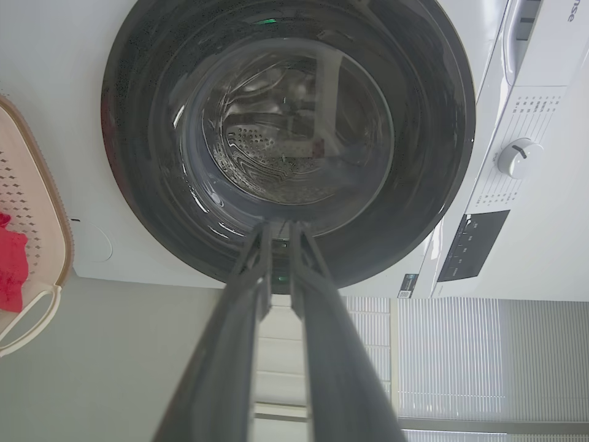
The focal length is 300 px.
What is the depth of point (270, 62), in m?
0.418
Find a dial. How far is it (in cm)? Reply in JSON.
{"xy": [519, 157], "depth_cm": 42.4}
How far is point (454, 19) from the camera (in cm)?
34.9
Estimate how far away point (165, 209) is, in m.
0.460
